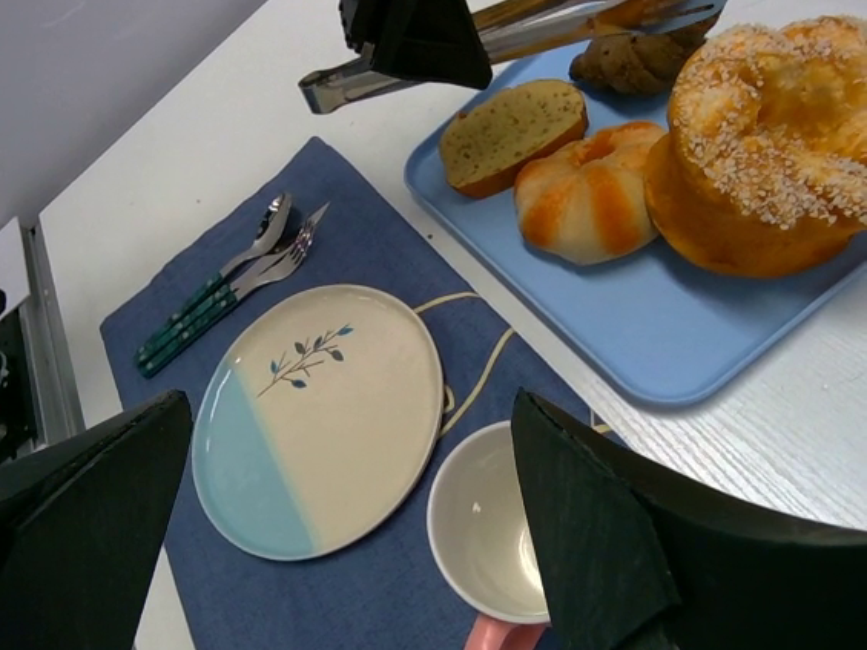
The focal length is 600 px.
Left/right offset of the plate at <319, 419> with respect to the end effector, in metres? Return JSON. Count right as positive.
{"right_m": -0.035}
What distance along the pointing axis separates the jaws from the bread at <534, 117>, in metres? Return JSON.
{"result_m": 0.327}
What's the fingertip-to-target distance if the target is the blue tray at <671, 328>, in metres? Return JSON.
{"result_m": 0.270}
